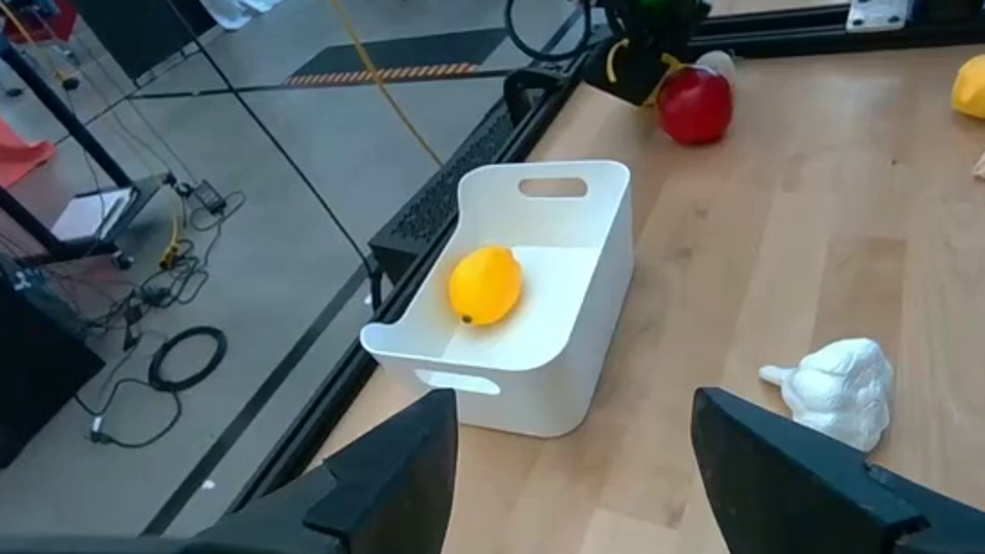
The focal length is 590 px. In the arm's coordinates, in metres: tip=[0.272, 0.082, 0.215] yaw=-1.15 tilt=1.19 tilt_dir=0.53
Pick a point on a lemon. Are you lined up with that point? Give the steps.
Lemon: at (487, 272)
Going straight down, the gripper lands: below the image
Gap right in the image: about -0.081 m
Gap up in the image: about 0.275 m
Image right, in the arm's axes = (cos(yaw), sin(yaw)) = (cos(-1.15), sin(-1.15)) = (0.408, -0.913)
Image up, in the arm's axes = (-sin(yaw), cos(yaw)) = (0.913, 0.408)
Move = gap right * image right + gap up * image up = -0.081 * (0.408, -0.913) + 0.275 * (0.913, 0.408) = (0.218, 0.186) m
Goal = tip + move = (0.272, 0.082) + (0.218, 0.186) = (0.490, 0.268) m
Length of the move = sqrt(0.218^2 + 0.186^2) = 0.287 m
Lined up (within 0.02 m)? 0.287 >= 0.02, so no
